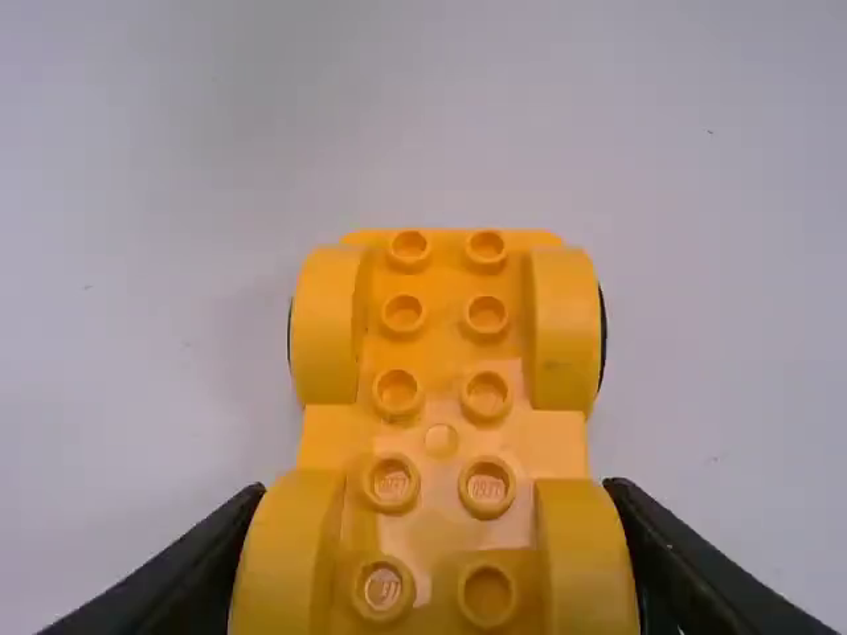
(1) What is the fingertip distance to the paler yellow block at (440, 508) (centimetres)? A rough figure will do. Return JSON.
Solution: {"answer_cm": 1}
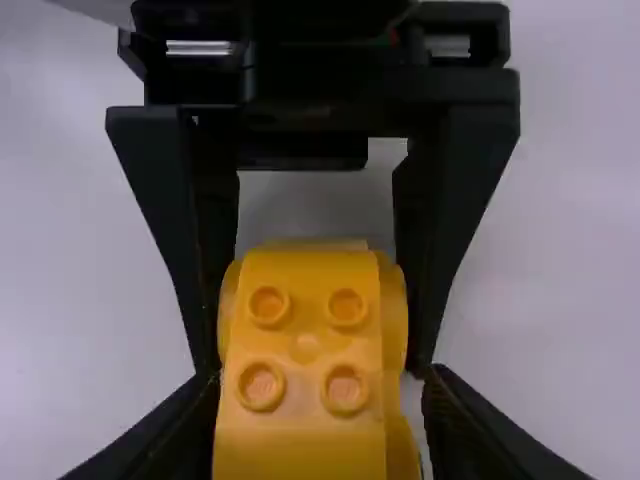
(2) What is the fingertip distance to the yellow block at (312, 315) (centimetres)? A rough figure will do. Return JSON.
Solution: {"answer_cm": 2}
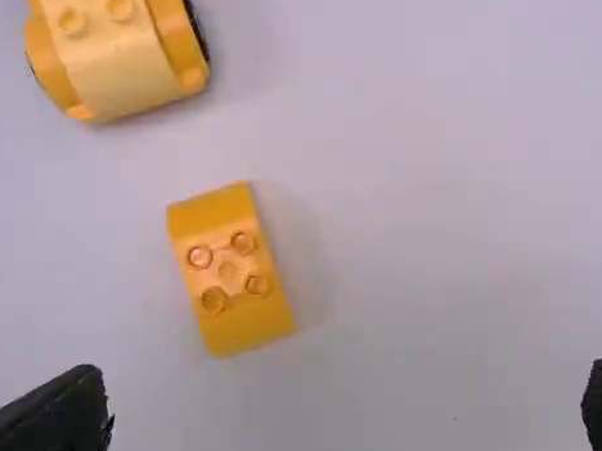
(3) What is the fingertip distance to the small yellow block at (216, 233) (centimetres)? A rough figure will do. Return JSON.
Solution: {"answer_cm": 10}
